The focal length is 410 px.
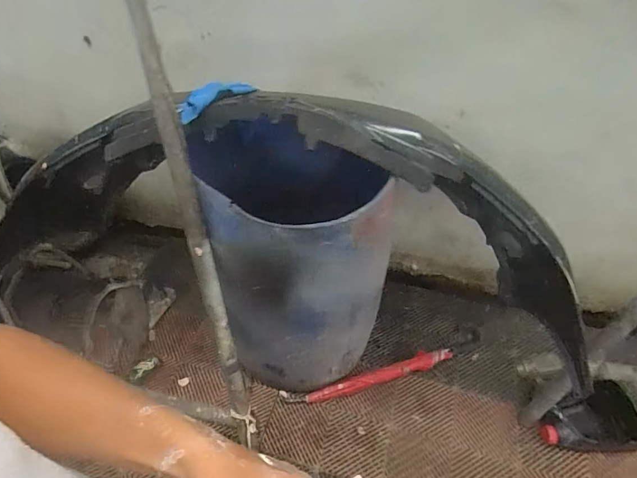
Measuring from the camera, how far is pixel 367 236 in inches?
36.70

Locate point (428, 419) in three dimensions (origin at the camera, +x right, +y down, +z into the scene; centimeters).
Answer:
(37.6, 62.2, 143.1)

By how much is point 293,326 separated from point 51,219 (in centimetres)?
105.8

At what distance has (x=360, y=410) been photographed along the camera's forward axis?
1441mm

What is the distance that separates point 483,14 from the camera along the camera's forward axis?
1.12 metres

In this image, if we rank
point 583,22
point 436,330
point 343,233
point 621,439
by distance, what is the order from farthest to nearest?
1. point 436,330
2. point 621,439
3. point 583,22
4. point 343,233

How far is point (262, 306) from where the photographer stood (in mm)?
1044

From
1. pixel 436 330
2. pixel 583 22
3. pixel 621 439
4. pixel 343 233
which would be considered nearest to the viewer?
pixel 343 233

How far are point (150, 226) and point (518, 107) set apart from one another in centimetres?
176.2

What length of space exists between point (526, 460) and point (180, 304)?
141.9cm

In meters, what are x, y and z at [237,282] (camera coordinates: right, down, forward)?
(-0.208, 0.110, 1.018)

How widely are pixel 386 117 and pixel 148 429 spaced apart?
94.2 centimetres

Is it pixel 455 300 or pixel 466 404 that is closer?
pixel 466 404

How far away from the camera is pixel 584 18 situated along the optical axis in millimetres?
1110

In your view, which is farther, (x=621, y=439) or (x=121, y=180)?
(x=121, y=180)

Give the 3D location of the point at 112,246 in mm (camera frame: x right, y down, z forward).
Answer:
(-1044, 38, 1984)

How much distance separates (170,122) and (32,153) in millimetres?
1180

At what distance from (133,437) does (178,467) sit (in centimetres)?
4.6

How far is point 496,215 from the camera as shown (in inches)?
50.21

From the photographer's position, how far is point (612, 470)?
1.30 metres

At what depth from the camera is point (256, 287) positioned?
100.8 cm

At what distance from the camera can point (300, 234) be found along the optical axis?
0.86 m
